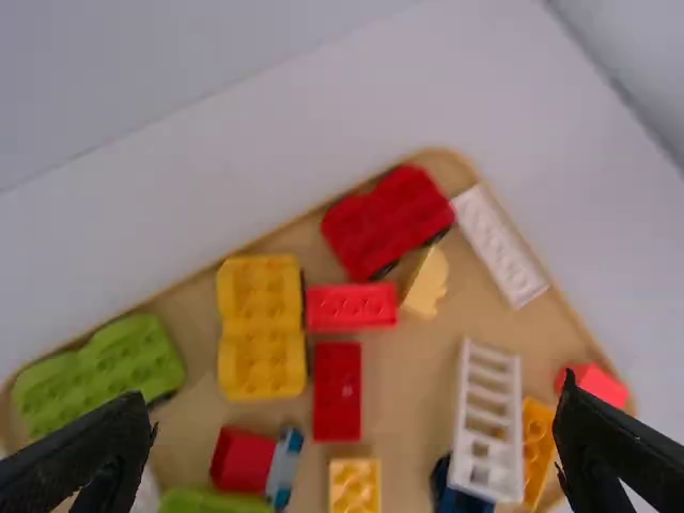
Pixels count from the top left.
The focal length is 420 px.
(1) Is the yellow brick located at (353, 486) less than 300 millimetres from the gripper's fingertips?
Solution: Yes.
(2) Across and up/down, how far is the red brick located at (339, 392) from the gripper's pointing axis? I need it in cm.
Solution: 0.8 centimetres left; 12.8 centimetres down.
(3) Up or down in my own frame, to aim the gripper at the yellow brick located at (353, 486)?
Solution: Down.
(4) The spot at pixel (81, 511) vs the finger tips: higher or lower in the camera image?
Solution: Lower.
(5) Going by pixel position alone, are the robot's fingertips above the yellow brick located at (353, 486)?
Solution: Yes.
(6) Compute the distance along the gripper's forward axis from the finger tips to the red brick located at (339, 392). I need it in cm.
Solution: About 14.0 centimetres.
